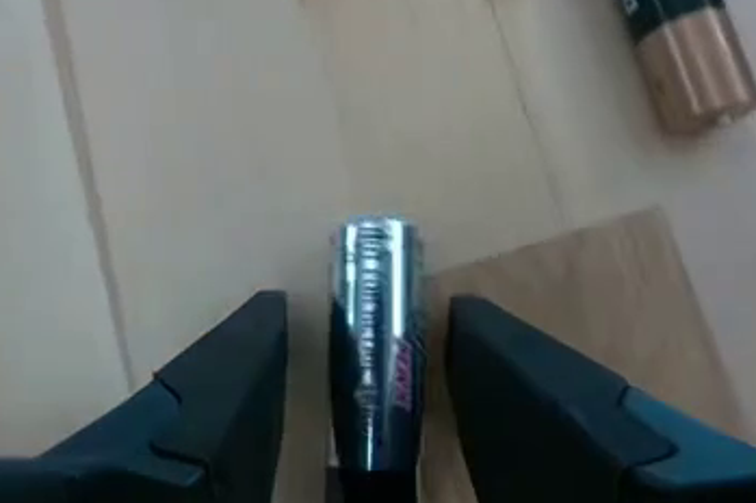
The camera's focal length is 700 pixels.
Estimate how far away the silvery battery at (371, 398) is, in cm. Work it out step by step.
Physical size: about 1.0 cm
Edge pixels: (330, 398), (423, 398)
Size in the image = 423 - 330 = 93 px
Depth = focal length * physical size / size in the image = 700 * 1.0 / 93 = 7.5 cm
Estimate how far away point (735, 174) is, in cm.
8.8
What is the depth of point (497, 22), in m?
0.096
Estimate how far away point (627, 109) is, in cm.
8.9
